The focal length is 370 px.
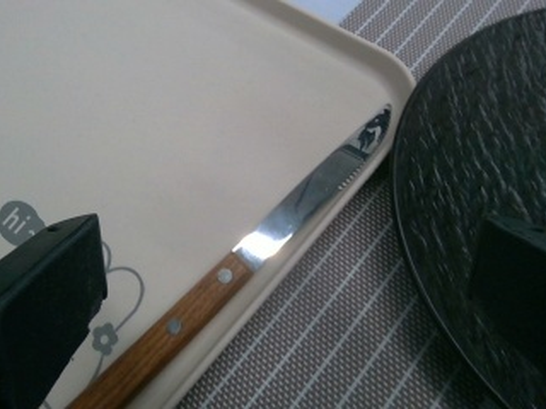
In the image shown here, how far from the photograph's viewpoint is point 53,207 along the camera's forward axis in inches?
6.81

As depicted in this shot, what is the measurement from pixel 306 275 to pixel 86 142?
5.16 inches

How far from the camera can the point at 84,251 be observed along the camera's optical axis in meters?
0.080

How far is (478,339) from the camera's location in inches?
5.01

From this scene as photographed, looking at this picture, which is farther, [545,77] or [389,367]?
[545,77]

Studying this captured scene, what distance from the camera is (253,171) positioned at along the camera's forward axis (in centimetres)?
17.7

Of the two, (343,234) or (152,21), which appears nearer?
(343,234)

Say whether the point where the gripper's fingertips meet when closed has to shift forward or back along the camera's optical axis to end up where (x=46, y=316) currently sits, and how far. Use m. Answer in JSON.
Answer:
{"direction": "back", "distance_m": 0.047}

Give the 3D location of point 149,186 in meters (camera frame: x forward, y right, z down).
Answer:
(0.176, -0.060, -0.009)

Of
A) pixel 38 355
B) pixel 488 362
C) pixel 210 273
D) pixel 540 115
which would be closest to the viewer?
pixel 38 355

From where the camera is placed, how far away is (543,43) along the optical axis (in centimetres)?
18.0

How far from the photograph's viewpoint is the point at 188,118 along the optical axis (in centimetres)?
19.1

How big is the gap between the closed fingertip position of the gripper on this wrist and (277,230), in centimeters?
4.7

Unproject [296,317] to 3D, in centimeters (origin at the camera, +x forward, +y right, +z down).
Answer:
(15.1, 0.9, 4.6)

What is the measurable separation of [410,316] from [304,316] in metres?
0.042

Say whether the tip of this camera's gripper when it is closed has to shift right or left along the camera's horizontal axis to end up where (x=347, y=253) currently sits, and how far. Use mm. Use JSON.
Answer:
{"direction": "right", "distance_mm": 30}

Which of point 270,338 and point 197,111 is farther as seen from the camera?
point 197,111

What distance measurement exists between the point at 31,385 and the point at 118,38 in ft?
0.681

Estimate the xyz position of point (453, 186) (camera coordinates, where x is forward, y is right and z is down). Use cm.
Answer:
(15.3, 7.2, -0.7)

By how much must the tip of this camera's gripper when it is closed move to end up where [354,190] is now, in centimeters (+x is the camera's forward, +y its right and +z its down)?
(4.4, 3.2, -1.5)

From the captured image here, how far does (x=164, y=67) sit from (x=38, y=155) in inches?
3.26

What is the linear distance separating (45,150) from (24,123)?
0.024 m

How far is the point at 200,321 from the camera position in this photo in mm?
141

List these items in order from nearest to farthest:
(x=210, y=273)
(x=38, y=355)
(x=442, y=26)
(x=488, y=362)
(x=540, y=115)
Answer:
(x=38, y=355) → (x=488, y=362) → (x=210, y=273) → (x=540, y=115) → (x=442, y=26)

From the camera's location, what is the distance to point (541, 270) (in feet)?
0.248

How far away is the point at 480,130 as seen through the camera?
165 millimetres

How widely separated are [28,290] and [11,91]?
0.195 meters
